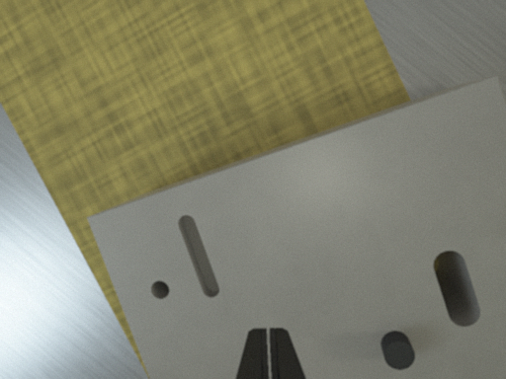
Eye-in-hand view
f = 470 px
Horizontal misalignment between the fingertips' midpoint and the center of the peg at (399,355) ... 6.8 centimetres
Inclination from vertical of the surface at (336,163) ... 90°
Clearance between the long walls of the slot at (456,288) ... 1.4 centimetres
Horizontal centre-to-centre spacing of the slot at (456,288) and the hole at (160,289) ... 14.4 centimetres
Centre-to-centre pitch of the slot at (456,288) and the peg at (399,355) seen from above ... 4.0 centimetres
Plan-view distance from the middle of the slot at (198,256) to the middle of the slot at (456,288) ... 12.4 centimetres
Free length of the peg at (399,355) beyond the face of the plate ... 1.1 centimetres
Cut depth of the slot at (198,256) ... 0.9 centimetres
